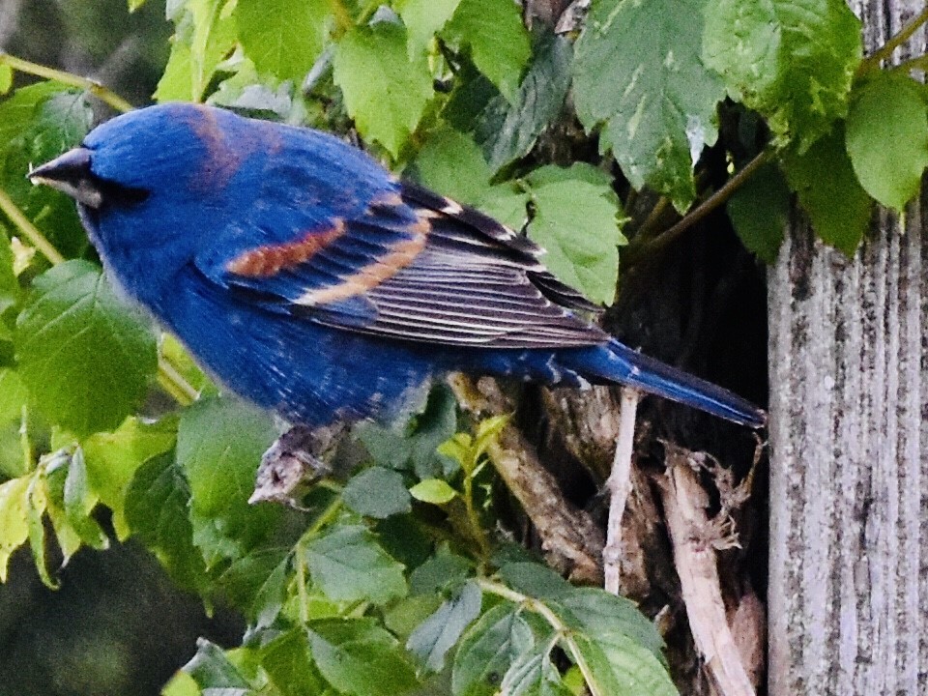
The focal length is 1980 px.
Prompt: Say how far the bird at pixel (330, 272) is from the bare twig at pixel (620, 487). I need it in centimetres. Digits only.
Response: 7.9

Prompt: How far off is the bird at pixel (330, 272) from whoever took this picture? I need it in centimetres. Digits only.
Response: 41.0

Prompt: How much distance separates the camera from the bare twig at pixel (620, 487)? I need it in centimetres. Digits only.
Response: 37.4

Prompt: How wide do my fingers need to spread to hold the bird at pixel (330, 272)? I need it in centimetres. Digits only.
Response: 5.5

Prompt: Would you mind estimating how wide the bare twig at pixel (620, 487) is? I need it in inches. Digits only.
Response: 0.2

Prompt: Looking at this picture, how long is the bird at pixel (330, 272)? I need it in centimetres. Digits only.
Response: 15.6

